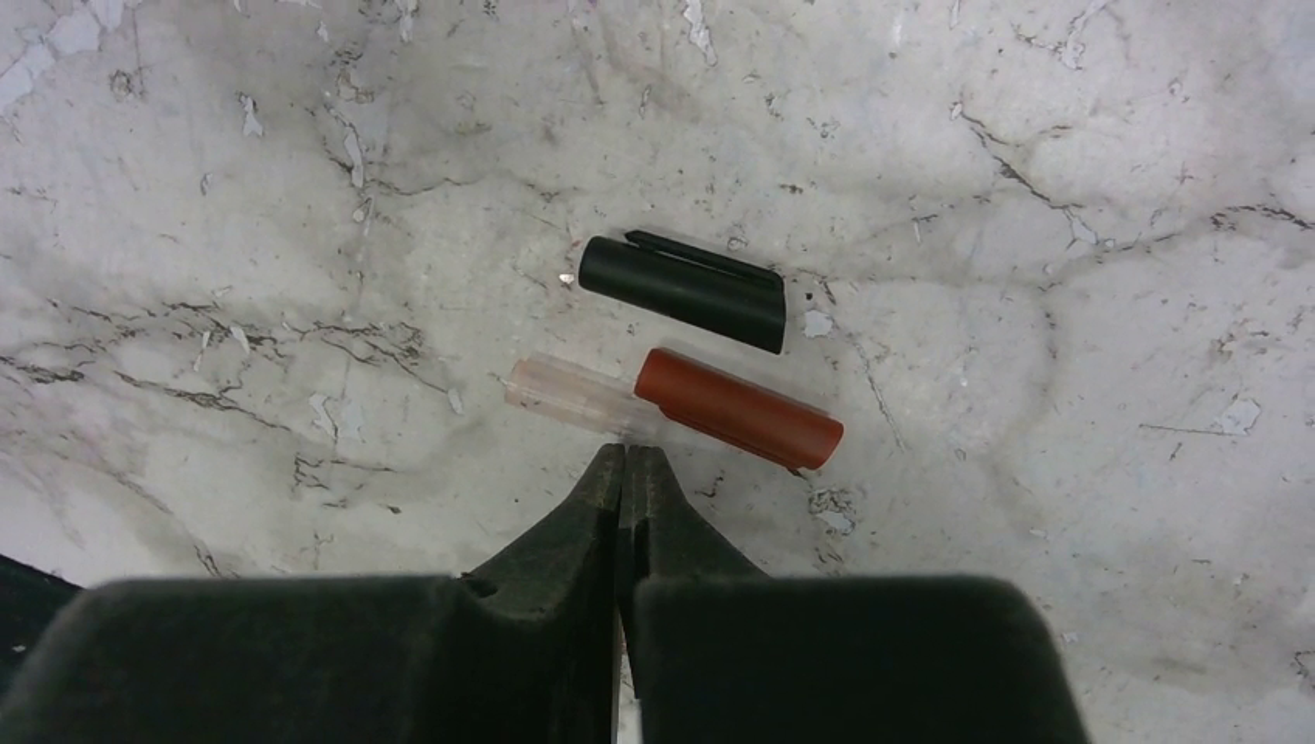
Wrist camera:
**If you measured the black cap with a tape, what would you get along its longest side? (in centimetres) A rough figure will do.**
4

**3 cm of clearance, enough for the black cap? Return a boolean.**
True

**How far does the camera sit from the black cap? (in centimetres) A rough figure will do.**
13

